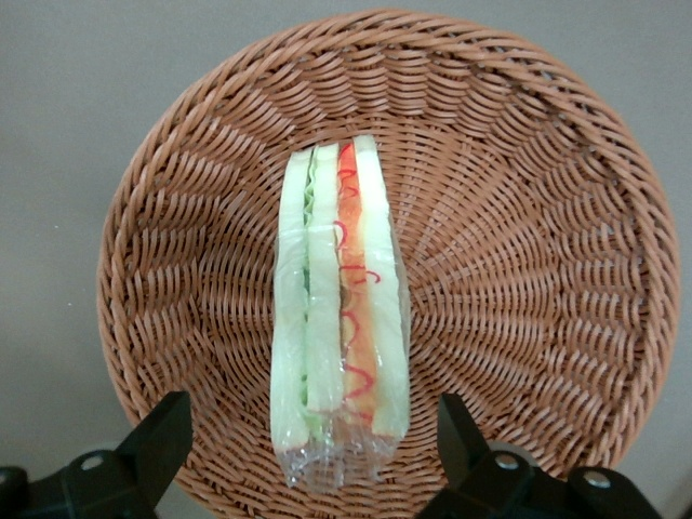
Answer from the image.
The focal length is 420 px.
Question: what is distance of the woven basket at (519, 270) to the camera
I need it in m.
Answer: Around 0.245 metres.

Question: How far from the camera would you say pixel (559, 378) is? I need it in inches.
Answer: Around 9.8 inches.

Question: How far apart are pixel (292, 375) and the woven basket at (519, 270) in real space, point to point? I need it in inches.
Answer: Around 6.2 inches.

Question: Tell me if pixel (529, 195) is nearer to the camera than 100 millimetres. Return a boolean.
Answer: False

